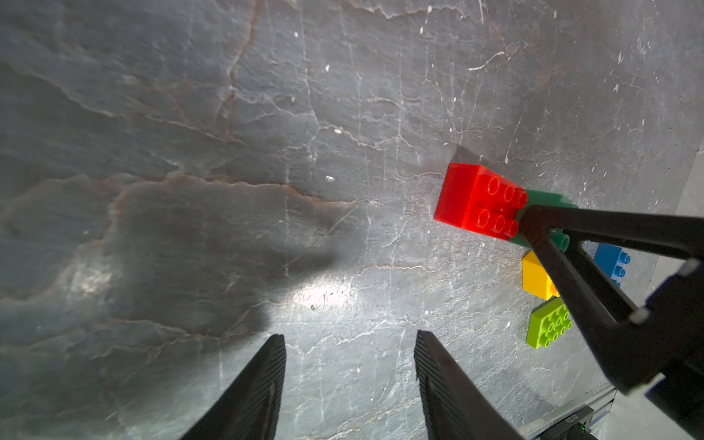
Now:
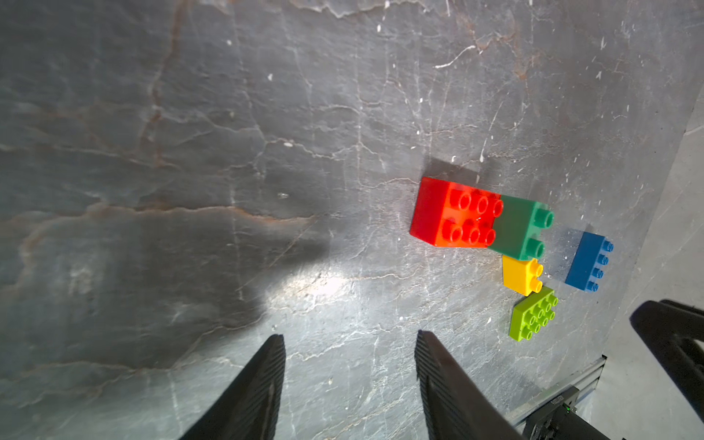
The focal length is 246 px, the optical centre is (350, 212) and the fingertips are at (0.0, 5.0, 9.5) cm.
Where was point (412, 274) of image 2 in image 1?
[438, 269]
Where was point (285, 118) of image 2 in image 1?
[337, 107]
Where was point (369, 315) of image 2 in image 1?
[398, 305]
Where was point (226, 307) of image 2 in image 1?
[273, 282]
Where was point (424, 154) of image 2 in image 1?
[455, 151]
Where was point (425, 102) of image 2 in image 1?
[458, 101]
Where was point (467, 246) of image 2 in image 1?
[492, 234]
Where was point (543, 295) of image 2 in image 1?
[561, 303]
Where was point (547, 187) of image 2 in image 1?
[566, 193]
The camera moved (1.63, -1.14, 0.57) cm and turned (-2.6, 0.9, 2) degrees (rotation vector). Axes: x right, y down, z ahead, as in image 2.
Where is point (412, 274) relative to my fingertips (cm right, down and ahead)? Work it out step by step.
Match in image 1: (438, 269)
Lens distortion: small
Without the rotation = (438, 269) rotated by (2.6, -0.9, -2) degrees = (435, 254)
Disparity in x = 435 - 412 = 23 px
Pixels from centre = 435 - 350 = 85 px
Depth = (focal length × move right - pixels from centre × move ahead) / disparity = (246 × 1.63 - 85 × 0.57) / 23 = (400.98 - 48.45) / 23 = 352.53 / 23 = 15.3 cm
Right of the camera ≈ 3.9 cm
Down from the camera ≈ 3.6 cm
Offset = (right, down, depth) - fingertips = (3.9, 3.6, 15.3) - (0.0, 5.0, 9.5) = (3.9, -1.4, 5.8) cm
Between the fingers? no
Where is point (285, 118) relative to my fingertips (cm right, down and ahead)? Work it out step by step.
Match in image 1: (337, 107)
Lens distortion: small
Without the rotation = (337, 107) rotated by (2.6, -0.9, -2) degrees = (329, 94)
Disparity in x = 329 - 285 = 44 px
Pixels from centre = 329 - 350 = -21 px
Depth = (focal length × move right - pixels from centre × move ahead) / disparity = (246 × 1.63 - (-21) × 0.57) / 44 = (400.98 - (-11.97)) / 44 = 412.95 / 44 = 9.4 cm
Right of the camera ≈ -2.5 cm
Down from the camera ≈ -3.3 cm
Offset = (right, down, depth) - fingertips = (-2.5, -3.3, 9.4) - (0.0, 5.0, 9.5) = (-2.5, -8.3, -0.1) cm
Between the fingers? no
